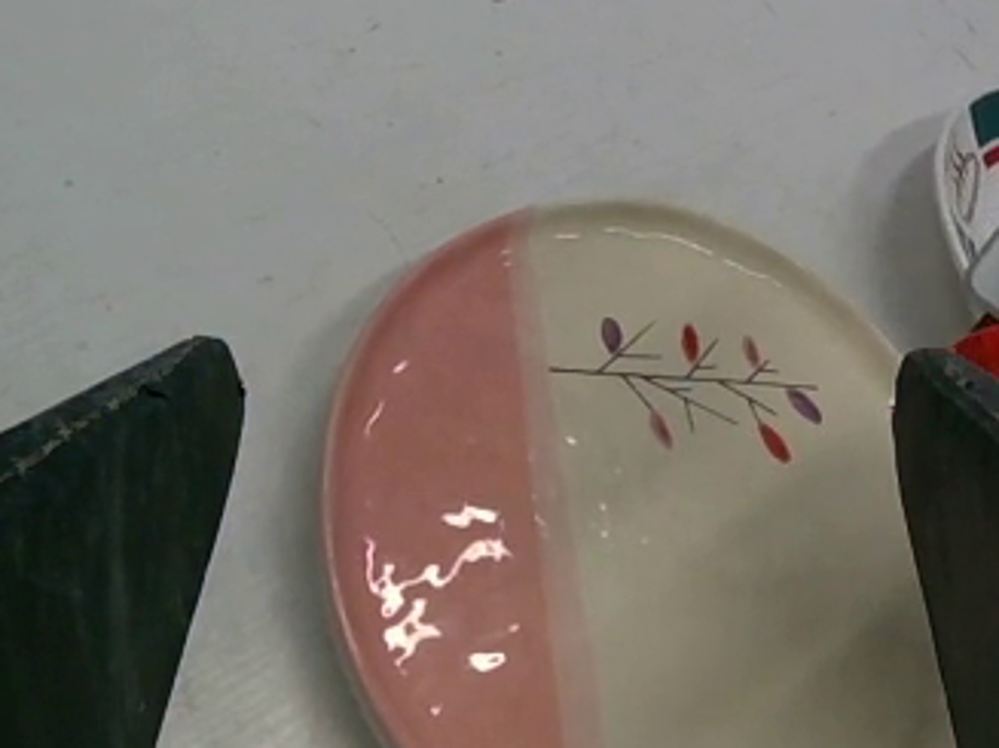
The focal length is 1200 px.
How much does the wrist need to advance for the fingertips to be even with the plate at x=630, y=615?
a: 21.2 centimeters
b: 2.2 centimeters
c: 9.9 centimeters
d: 4.7 centimeters
-> d
